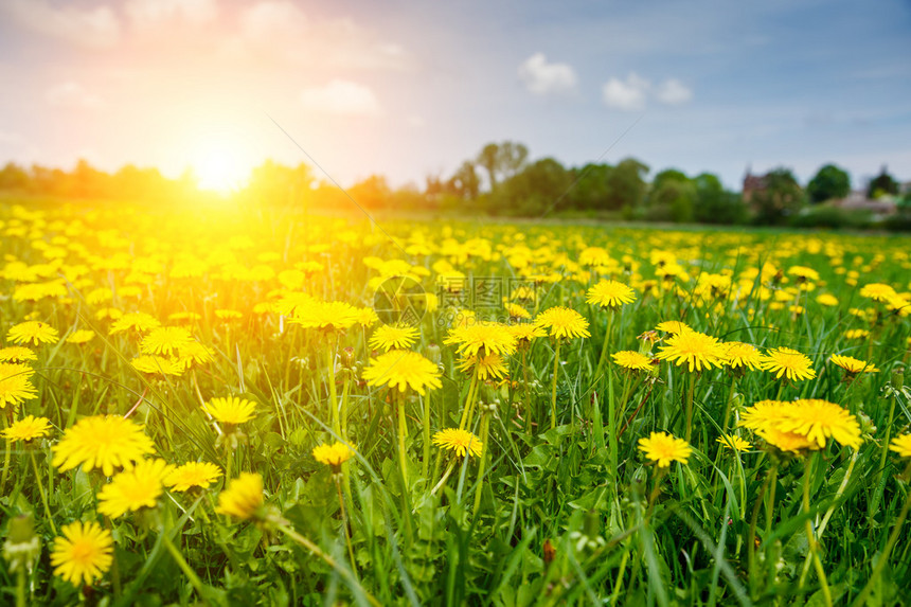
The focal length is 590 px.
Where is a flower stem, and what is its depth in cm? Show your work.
Location: (753, 528)
Edge pixels: (750, 593), (772, 464)
Span in pixels = √((772 - 750)² + (593 - 464)²) = 131 px
Physical span ≈ 6.3 cm
Distance = focal length × physical span / span in pixels = 590 × 6.3 / 131 = 28.4 cm
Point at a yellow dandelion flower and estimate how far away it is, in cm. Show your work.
Location: (102, 445)
Edge pixels: (53, 450), (149, 439)
Span in pixels = √((149 - 53)² + (450 - 439)²) = 97 px
Physical span ≈ 4.5 cm
Distance = focal length × physical span / span in pixels = 590 × 4.5 / 97 = 27.4 cm
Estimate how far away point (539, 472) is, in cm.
31.2
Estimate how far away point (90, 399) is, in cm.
35.7
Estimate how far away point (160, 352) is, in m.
0.32
